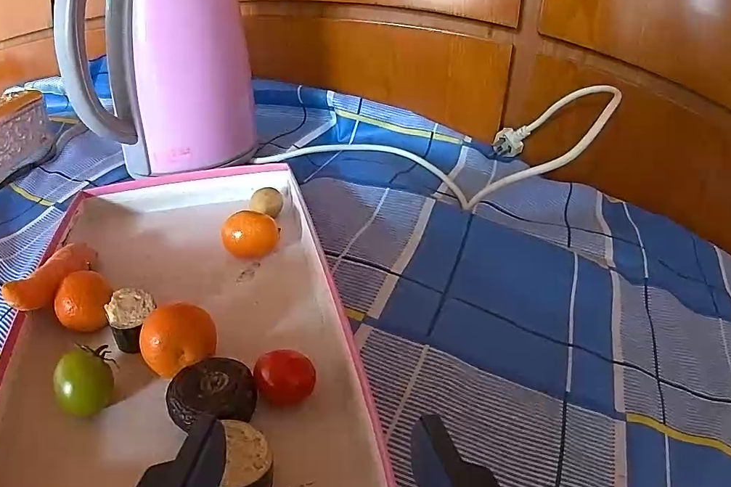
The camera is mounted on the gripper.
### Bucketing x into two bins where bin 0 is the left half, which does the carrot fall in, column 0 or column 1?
Column 0.

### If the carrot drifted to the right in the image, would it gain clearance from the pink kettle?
No.

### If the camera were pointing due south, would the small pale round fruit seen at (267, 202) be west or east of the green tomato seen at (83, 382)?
West.

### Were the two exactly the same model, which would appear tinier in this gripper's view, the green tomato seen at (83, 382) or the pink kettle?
The pink kettle.

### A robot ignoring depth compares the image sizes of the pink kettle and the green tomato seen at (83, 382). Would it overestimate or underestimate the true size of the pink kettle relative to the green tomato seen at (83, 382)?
Underestimate.

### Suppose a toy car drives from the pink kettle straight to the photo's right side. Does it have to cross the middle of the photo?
Yes.

